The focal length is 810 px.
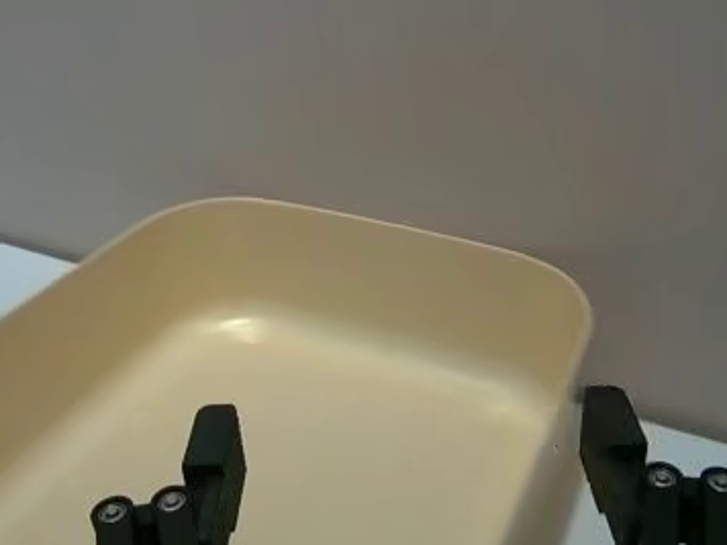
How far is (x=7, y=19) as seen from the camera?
18.28 inches

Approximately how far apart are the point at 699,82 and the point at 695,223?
0.065 meters

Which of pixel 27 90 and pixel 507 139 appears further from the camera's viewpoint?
pixel 27 90

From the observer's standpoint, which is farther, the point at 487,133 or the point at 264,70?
the point at 264,70

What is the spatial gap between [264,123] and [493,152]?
126 millimetres

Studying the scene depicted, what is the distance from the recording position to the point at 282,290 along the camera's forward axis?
1.501ft

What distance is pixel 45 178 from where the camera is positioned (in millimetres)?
524

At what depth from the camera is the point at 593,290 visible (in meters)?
0.390

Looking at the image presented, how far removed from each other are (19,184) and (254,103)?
209 mm

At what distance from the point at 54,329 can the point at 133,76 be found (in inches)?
5.73

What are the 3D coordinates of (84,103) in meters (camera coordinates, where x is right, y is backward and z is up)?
(-0.163, -0.473, 0.100)

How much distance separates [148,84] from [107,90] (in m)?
0.031

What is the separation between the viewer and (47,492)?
1.284 feet

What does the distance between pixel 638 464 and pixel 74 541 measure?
0.291m

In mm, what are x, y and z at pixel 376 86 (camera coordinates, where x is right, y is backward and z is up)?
(7, -384, 90)

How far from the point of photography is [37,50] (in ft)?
1.532

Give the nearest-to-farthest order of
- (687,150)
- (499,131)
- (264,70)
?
(687,150)
(499,131)
(264,70)

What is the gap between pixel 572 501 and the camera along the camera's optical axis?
1.208 ft

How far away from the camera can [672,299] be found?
0.374 meters

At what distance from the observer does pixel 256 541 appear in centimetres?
36.3

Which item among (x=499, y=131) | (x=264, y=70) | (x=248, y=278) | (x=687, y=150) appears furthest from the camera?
(x=248, y=278)

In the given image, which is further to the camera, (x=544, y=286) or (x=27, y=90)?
(x=27, y=90)

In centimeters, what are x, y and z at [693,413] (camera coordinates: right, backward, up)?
(16.7, -40.1, -7.1)
